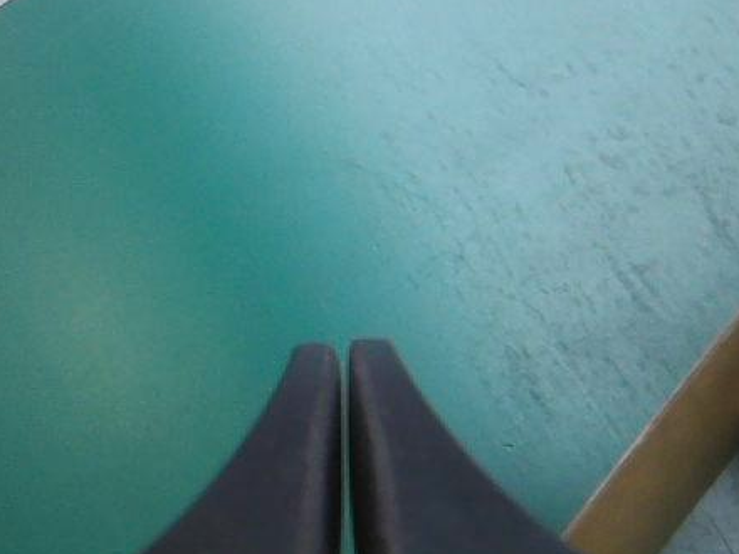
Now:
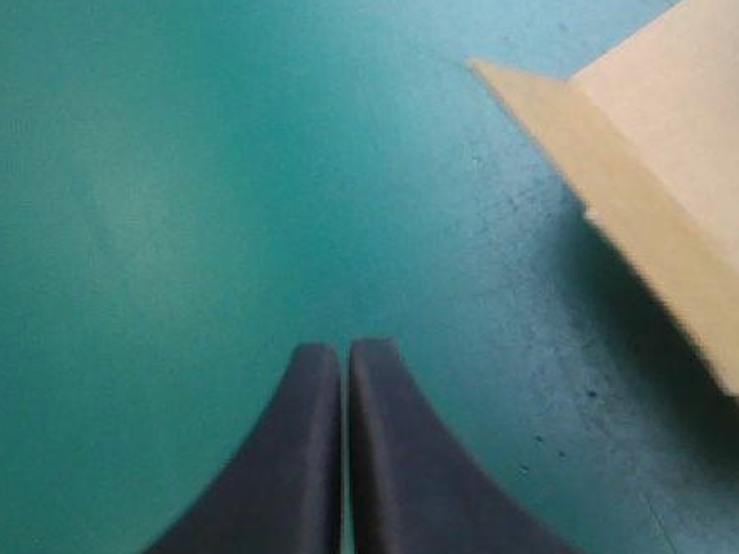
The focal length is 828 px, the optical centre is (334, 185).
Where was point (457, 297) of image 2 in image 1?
hidden
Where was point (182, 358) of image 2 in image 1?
[130, 478]
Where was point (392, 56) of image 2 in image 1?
[283, 165]
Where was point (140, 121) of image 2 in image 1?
[63, 259]
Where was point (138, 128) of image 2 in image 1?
[62, 266]
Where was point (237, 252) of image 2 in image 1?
[169, 368]
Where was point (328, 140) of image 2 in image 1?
[237, 249]
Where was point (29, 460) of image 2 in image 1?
out of view
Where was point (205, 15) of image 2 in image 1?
[111, 152]
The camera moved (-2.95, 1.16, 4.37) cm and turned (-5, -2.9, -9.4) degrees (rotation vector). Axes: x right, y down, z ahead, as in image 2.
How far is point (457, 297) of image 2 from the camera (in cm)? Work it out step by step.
In image 1: hidden, so can't triangulate
Depth by eye ~ 38.6 cm
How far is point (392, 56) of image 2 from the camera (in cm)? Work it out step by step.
In image 1: (283, 165)
Lens distortion: small
Corrected for the turn = (283, 165) rotated by (5, 2.9, 9.4) degrees = (335, 88)
Disparity in x = 335 - 392 = -57 px
Pixels from centre = 335 - 334 = 1 px
Depth = (focal length * move right - pixels from centre * move ahead) / disparity = (828 * (-2.95) - 1 * 4.37) / (-57) = (-2442.6 - 4.37) / (-57) = -2446.97 / (-57) = 42.9 cm
